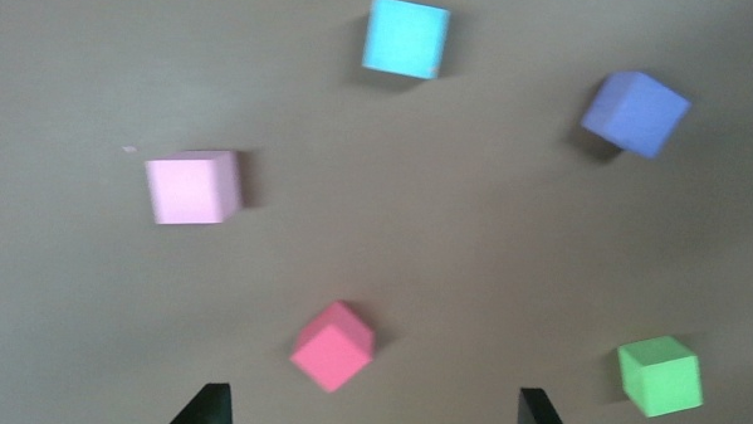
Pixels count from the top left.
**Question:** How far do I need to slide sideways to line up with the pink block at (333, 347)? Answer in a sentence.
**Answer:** The horizontal offset in the image from the tool tip to the pink block at (333, 347) is 6.6 centimetres to the left.

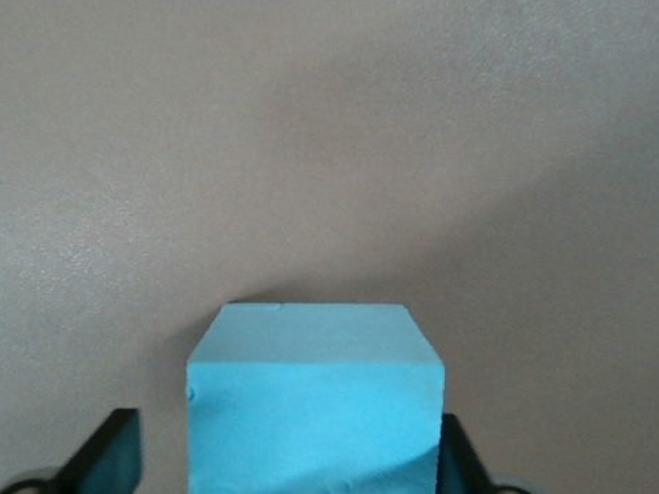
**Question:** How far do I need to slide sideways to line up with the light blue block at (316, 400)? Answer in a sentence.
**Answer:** The horizontal offset in the image from the tool tip to the light blue block at (316, 400) is 1.0 centimetres to the right.

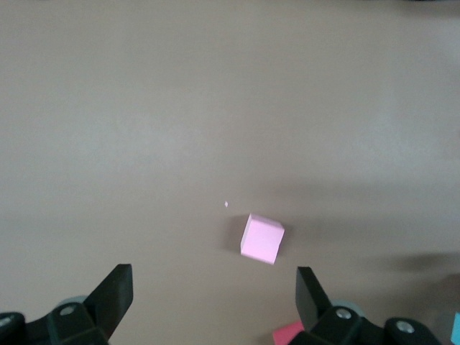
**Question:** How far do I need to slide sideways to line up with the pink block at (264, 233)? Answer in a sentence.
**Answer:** The horizontal offset in the image from the tool tip to the pink block at (264, 233) is 6.5 centimetres to the right.

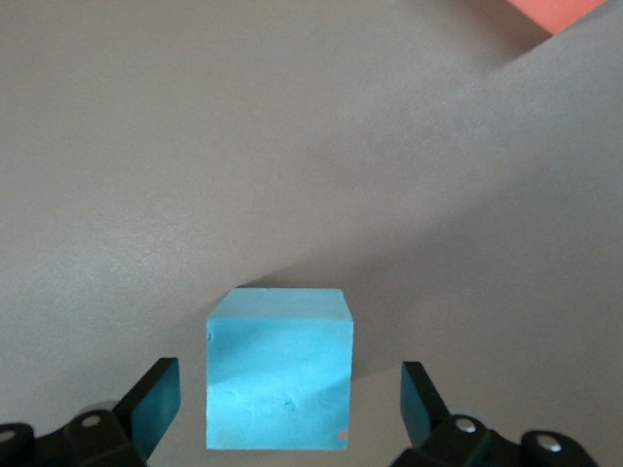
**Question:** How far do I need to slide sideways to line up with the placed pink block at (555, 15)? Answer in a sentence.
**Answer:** The horizontal offset in the image from the tool tip to the placed pink block at (555, 15) is 13.1 centimetres to the right.

